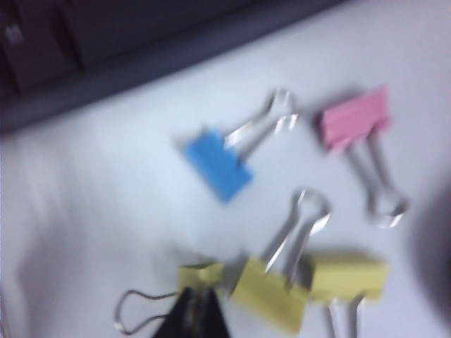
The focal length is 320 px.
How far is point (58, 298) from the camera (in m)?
0.12
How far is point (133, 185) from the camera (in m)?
0.13
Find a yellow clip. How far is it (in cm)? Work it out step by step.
Position in the image: (199, 277)
Edge pixels: (178, 278), (222, 278)
Apparent size = 222 - 178 = 44 px
Actual size ≈ 1.6 cm
Depth = focal length × actual size / apparent size = 320 × 1.6 / 44 = 11.6 cm
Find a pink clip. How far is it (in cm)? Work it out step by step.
Position in the image: (349, 121)
Edge pixels: (322, 134), (386, 108)
Apparent size = √((386 - 322)² + (134 - 108)²) = 69 px
Actual size ≈ 2.6 cm
Depth = focal length × actual size / apparent size = 320 × 2.6 / 69 = 12.1 cm
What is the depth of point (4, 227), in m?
0.13
